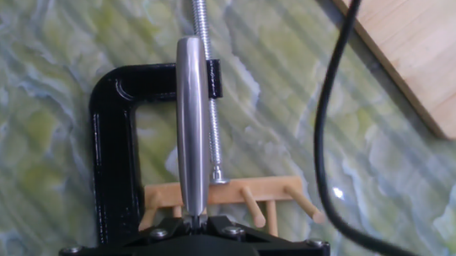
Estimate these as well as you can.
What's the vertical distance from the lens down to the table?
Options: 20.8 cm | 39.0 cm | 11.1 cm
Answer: 39.0 cm
